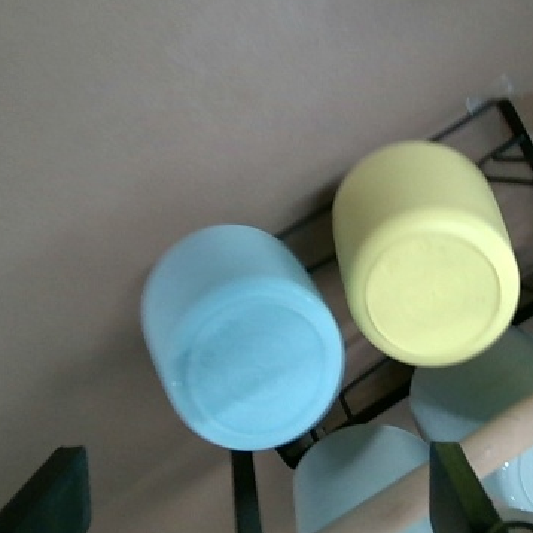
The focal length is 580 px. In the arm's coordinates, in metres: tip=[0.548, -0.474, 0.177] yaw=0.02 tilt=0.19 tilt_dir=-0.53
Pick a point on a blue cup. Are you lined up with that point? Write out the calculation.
Blue cup: pixel (241, 338)
Spot straight below the gripper: (254, 415)
Error right in the picture: about -0.003 m
Error up in the picture: about 0.026 m
Picture right, in the arm's axes = (cos(yaw), sin(yaw)) = (cos(0.02), sin(0.02)) = (1.000, 0.020)
Picture up, in the arm's axes = (-sin(yaw), cos(yaw)) = (-0.020, 1.000)
Move = error right * picture right + error up * picture up = -0.003 * (1.000, 0.020) + 0.026 * (-0.020, 1.000) = (-0.004, 0.026) m
Target = tip + move = (0.548, -0.474) + (-0.004, 0.026) = (0.544, -0.448) m
Length of the move = sqrt((-0.004)^2 + 0.026^2) = 0.026 m
Lined up (within 0.02 m)? 0.026 >= 0.02, so no
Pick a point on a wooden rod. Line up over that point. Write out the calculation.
Wooden rod: pixel (532, 417)
Spot straight below the gripper: (254, 415)
Error right in the picture: about 0.088 m
Error up in the picture: about -0.001 m
Picture right, in the arm's axes = (cos(yaw), sin(yaw)) = (cos(0.02), sin(0.02)) = (1.000, 0.020)
Picture up, in the arm's axes = (-sin(yaw), cos(yaw)) = (-0.020, 1.000)
Move = error right * picture right + error up * picture up = 0.088 * (1.000, 0.020) + (-0.001) * (-0.020, 1.000) = (0.088, 0.001) m
Target = tip + move = (0.548, -0.474) + (0.088, 0.001) = (0.636, -0.473) m
Length of the move = sqrt(0.088^2 + 0.001^2) = 0.088 m
Already lined up (within 0.02 m)? 0.088 >= 0.02, so no
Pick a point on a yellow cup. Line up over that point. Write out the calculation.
Yellow cup: pixel (428, 253)
Spot straight below the gripper: (254, 415)
Error right in the picture: about 0.059 m
Error up in the picture: about 0.050 m
Picture right, in the arm's axes = (cos(yaw), sin(yaw)) = (cos(0.02), sin(0.02)) = (1.000, 0.020)
Picture up, in the arm's axes = (-sin(yaw), cos(yaw)) = (-0.020, 1.000)
Move = error right * picture right + error up * picture up = 0.059 * (1.000, 0.020) + 0.050 * (-0.020, 1.000) = (0.058, 0.051) m
Target = tip + move = (0.548, -0.474) + (0.058, 0.051) = (0.606, -0.423) m
Length of the move = sqrt(0.058^2 + 0.051^2) = 0.077 m
Already lined up (within 0.02 m)? 0.077 >= 0.02, so no
